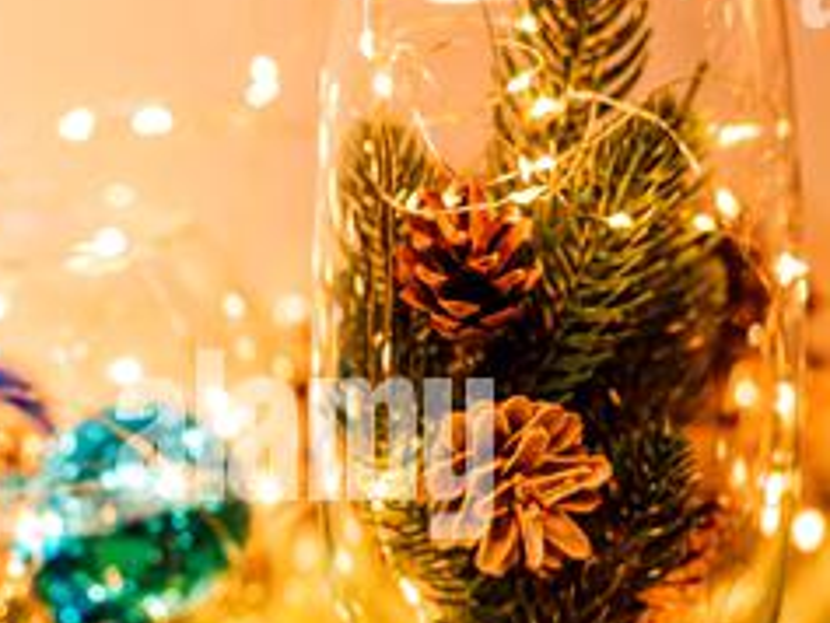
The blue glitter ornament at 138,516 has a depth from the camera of 100 cm.
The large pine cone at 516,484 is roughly 4 cm across.
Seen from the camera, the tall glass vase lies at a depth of 87 cm.
